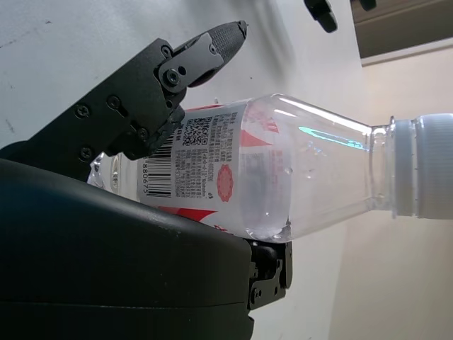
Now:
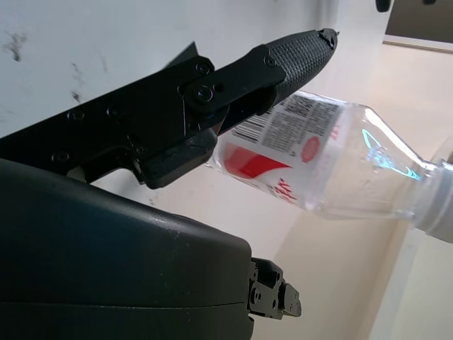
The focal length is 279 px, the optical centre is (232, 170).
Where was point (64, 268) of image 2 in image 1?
on the gripper
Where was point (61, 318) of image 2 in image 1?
on the gripper
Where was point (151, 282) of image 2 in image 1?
on the gripper
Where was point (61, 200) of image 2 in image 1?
on the gripper
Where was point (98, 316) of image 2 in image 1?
on the gripper
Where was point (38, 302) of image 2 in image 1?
on the gripper
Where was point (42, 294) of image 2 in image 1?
on the gripper
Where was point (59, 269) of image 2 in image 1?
on the gripper
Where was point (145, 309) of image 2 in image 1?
on the gripper
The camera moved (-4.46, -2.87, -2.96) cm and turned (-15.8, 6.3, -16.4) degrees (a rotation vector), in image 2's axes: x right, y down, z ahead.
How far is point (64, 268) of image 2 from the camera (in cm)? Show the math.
Match in image 1: it moves with the camera, so can't triangulate
Estimated depth ≈ 5.0 cm
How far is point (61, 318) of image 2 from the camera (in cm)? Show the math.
Match in image 1: it moves with the camera, so can't triangulate
Estimated depth ≈ 5.0 cm
